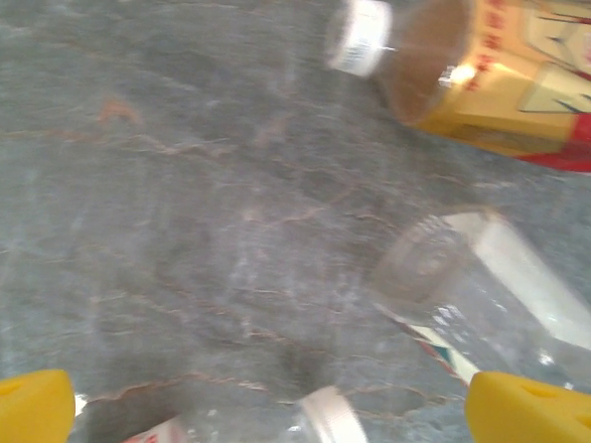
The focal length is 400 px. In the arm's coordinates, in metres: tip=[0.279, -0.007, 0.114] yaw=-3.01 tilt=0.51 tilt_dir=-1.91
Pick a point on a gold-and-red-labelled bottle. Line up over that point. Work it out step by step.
Gold-and-red-labelled bottle: pixel (488, 75)
Spot straight below the gripper: (218, 313)
Error right in the picture ≈ 0.104 m
Error up in the picture ≈ 0.100 m
Picture right, in the arm's axes = (cos(yaw), sin(yaw)) = (cos(-3.01), sin(-3.01)) = (-0.991, -0.131)
Picture up, in the arm's axes = (-sin(yaw), cos(yaw)) = (0.131, -0.991)
Move = error right × picture right + error up × picture up = 0.104 × (-0.991, -0.131) + 0.100 × (0.131, -0.991) = (-0.090, -0.113) m
New position = tip + move = (0.279, -0.007) + (-0.090, -0.113) = (0.189, -0.120) m
Distance to move = √((-0.090)² + (-0.113)²) = 0.144 m
Lined up before the move (within 0.02 m)? 0.144 ≥ 0.02, so no
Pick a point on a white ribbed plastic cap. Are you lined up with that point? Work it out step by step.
White ribbed plastic cap: pixel (330, 413)
Spot straight below the gripper: (218, 313)
Error right in the picture ≈ 0.042 m
Error up in the picture ≈ -0.039 m
Picture right, in the arm's axes = (cos(yaw), sin(yaw)) = (cos(-3.01), sin(-3.01)) = (-0.991, -0.131)
Picture up, in the arm's axes = (-sin(yaw), cos(yaw)) = (0.131, -0.991)
Move = error right × picture right + error up × picture up = 0.042 × (-0.991, -0.131) + (-0.039) × (0.131, -0.991) = (-0.047, 0.033) m
New position = tip + move = (0.279, -0.007) + (-0.047, 0.033) = (0.232, 0.026) m
Distance to move = √((-0.047)² + 0.033²) = 0.057 m
Lined up (within 0.02 m)? 0.057 ≥ 0.02, so no
